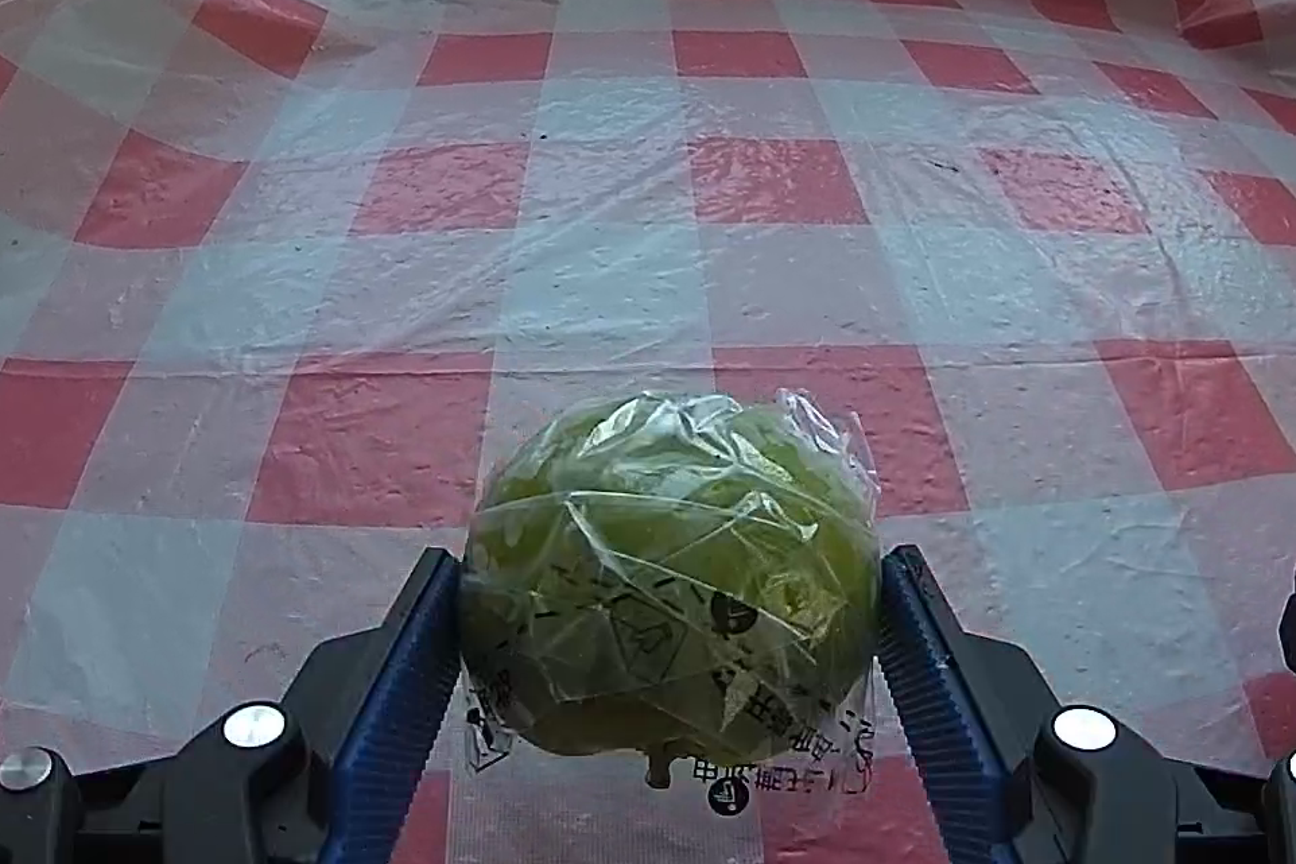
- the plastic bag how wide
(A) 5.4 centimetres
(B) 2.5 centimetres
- (A)
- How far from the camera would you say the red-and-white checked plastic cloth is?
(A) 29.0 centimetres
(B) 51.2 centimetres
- (A)
